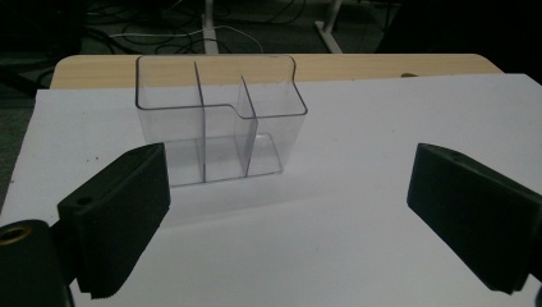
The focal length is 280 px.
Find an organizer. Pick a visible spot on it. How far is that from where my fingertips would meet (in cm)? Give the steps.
Where the fingertips would meet: pixel (295, 158), depth ≈ 11.2 cm
Organizer: pixel (211, 110), depth ≈ 20.2 cm
Ahead = object depth - fingertip depth = 20.2 - 11.2 = 9.0 cm
Right of the fingertips ≈ -5.3 cm
Down from the fingertips ≈ -3.3 cm
Straight-line distance = √(ahead² + right² + down²) = √(9.0² + (-5.3)² + (-3.3)²) = 11.0 cm
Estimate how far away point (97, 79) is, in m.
0.361
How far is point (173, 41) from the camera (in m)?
1.487
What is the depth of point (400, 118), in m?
0.385
